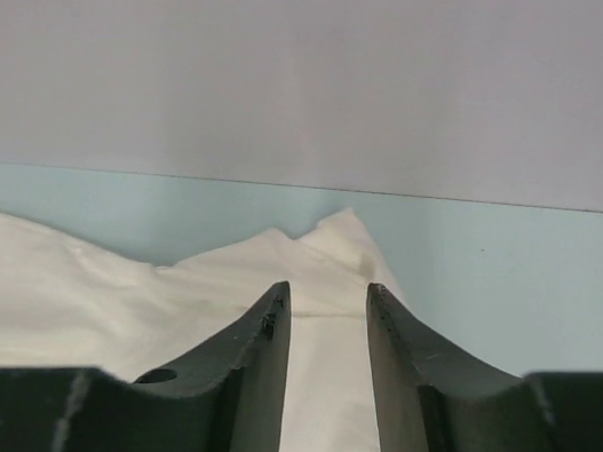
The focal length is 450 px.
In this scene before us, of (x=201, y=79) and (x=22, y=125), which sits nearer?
(x=201, y=79)

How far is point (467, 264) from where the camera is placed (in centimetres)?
36.1

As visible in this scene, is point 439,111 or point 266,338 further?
point 439,111

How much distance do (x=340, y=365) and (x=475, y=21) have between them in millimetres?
236

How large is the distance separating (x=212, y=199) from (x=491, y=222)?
236 mm

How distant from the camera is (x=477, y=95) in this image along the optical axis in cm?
25.8

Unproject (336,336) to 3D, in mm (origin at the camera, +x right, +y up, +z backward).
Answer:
(27, -83, -331)

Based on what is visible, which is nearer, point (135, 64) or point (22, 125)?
point (135, 64)

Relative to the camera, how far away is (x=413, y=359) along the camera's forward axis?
0.270 ft

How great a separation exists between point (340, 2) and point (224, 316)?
0.734 feet

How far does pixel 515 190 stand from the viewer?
360 mm

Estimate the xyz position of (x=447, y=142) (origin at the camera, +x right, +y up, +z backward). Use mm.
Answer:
(101, 58, -305)

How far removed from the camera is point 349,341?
330 millimetres

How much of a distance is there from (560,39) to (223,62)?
17.4 centimetres

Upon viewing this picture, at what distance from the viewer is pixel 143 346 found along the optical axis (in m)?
0.323

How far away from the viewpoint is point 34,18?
0.770ft

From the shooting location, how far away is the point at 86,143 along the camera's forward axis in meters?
0.342
